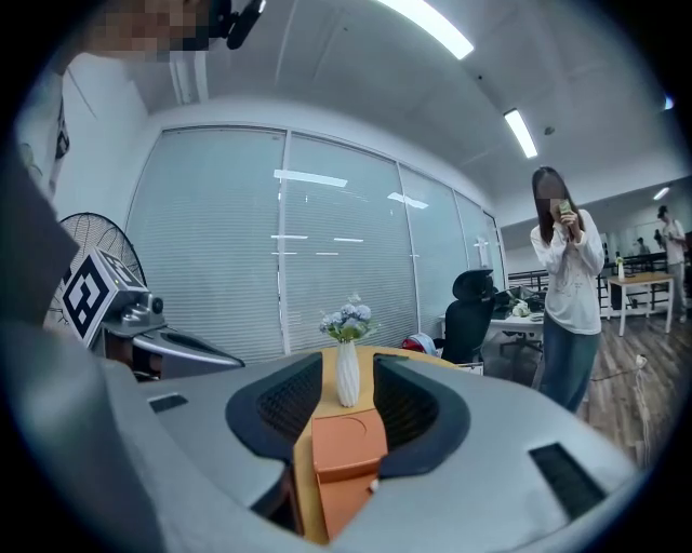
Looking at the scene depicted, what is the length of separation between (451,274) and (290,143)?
2051mm

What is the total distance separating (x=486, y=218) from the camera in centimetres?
245.4

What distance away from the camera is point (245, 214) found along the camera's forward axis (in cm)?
89.3

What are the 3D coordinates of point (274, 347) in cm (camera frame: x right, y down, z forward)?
(-43.6, 44.6, 88.7)

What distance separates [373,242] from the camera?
1.25m

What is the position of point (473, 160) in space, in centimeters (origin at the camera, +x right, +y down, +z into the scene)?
(221.5, -198.1, 207.4)

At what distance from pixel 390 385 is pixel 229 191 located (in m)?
1.25

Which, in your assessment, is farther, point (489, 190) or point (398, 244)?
point (489, 190)

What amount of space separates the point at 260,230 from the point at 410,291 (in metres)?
1.25

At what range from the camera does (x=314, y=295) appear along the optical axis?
3.356 feet

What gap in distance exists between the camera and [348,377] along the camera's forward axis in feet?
1.39

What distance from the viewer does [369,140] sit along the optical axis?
4.648ft

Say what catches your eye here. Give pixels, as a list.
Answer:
- box (344, 445)

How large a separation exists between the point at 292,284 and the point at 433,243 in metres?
1.44

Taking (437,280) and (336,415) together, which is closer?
(336,415)

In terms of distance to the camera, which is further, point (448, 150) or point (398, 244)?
point (448, 150)

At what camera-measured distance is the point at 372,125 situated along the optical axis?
148.8cm

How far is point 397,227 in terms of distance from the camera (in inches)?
54.28
